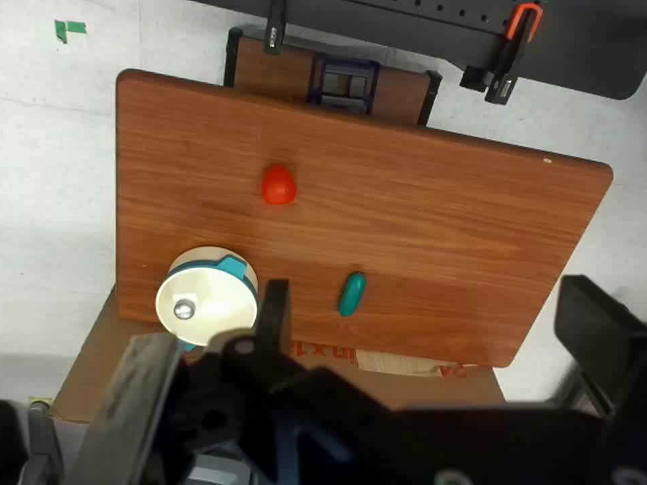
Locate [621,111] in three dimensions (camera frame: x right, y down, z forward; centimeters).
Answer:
(79.0, -34.7, 128.9)

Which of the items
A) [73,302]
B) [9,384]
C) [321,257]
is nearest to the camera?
[321,257]

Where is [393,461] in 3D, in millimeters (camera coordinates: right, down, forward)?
(10, 32, 72)

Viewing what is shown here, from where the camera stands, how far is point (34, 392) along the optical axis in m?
1.817

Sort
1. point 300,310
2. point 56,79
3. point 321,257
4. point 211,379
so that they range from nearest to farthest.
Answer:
1. point 211,379
2. point 321,257
3. point 300,310
4. point 56,79

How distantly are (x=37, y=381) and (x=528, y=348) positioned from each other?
172.5cm

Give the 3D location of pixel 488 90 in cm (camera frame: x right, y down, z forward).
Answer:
(18.7, -17.2, 55.5)

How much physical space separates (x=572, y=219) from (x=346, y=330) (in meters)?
0.340

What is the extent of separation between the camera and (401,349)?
744mm

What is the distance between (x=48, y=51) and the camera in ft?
3.906

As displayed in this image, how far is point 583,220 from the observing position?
0.629 m

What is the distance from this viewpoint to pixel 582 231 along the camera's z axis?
638 millimetres

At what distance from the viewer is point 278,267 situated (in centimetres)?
66.1

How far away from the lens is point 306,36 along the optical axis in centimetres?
110.6

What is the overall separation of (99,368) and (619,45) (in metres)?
0.735

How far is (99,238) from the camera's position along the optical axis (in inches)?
57.94

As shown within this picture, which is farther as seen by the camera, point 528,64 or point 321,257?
point 321,257

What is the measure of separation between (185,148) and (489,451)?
54.0 centimetres

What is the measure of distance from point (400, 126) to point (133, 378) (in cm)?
51.0

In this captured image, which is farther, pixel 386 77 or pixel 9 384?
pixel 9 384

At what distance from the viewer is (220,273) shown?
1.927 feet

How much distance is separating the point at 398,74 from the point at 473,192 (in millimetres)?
468

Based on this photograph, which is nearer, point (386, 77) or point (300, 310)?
point (300, 310)
